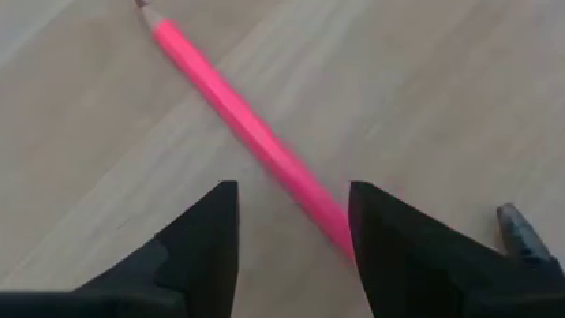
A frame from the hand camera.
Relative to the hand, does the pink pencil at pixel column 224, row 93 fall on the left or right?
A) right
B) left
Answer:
B) left
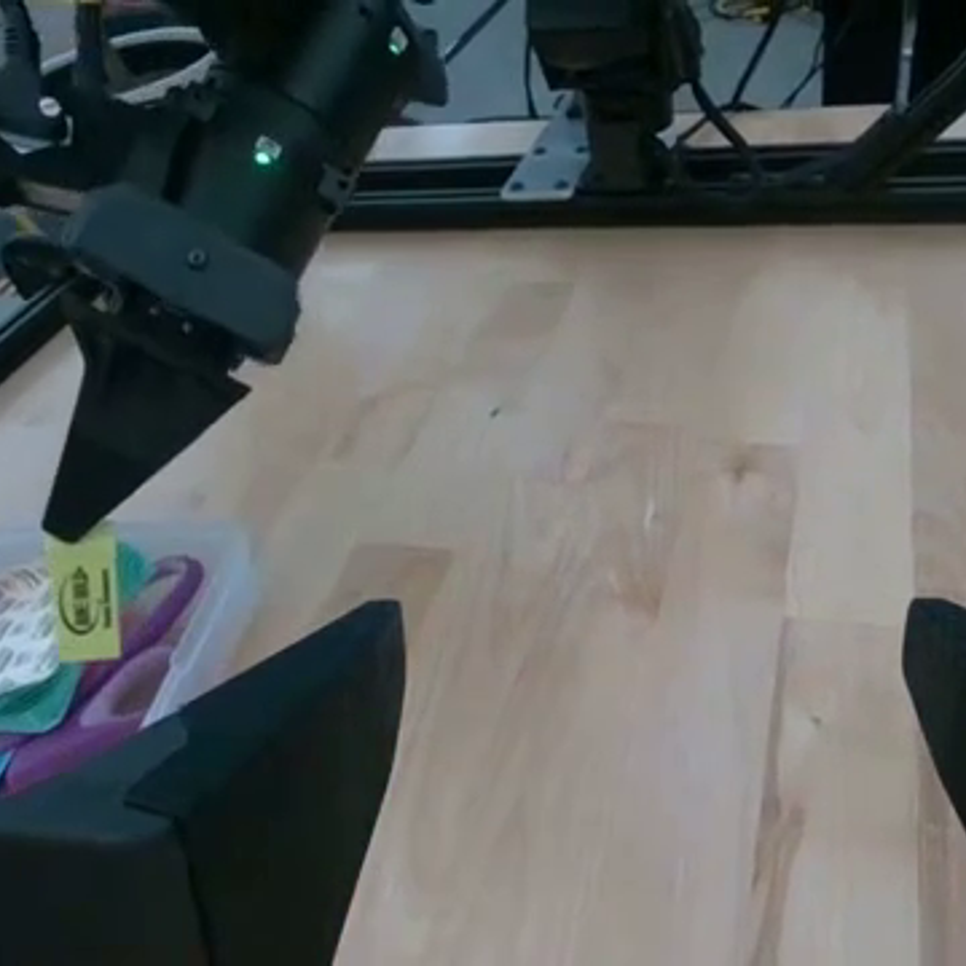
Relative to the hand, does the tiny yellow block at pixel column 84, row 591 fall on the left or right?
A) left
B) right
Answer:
A) left
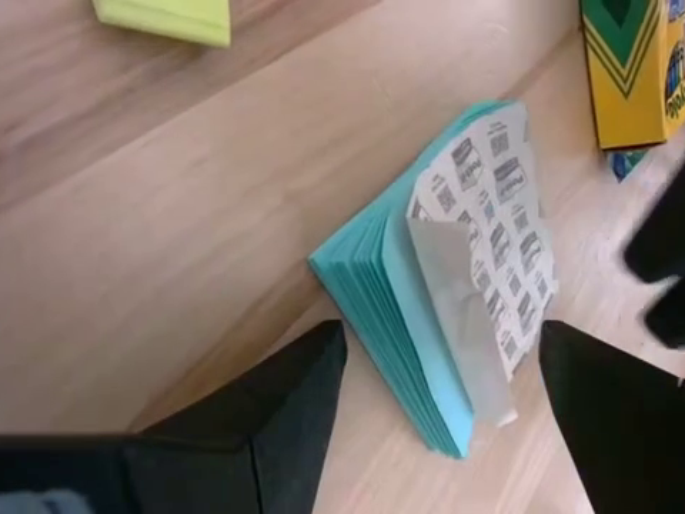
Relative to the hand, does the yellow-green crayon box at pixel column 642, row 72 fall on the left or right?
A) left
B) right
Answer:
B) right
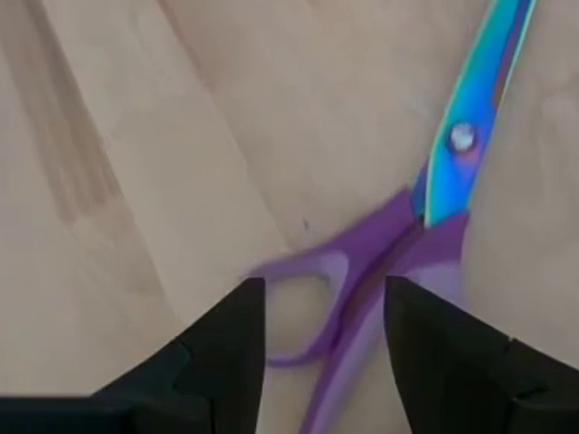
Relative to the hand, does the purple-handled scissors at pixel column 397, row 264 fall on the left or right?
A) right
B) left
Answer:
A) right
